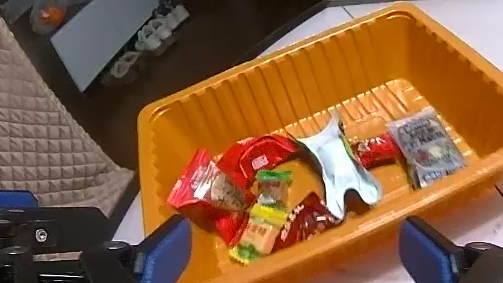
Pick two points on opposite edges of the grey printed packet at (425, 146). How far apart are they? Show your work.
True span ≈ 4.1 cm
Edge pixels: (403, 157), (451, 135)
Apparent span = sqrt((451 - 403)^2 + (157 - 135)^2) = 53 px
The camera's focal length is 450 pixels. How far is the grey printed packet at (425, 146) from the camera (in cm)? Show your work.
Distance = focal length * true span / apparent span = 450 * 4.1 / 53 = 34.8 cm
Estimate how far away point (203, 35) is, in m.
2.315
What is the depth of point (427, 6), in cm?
53.1
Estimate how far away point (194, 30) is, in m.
2.395
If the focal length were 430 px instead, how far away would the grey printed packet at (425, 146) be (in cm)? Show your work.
Distance = focal length * true span / apparent span = 430 * 4.1 / 53 = 33.3 cm
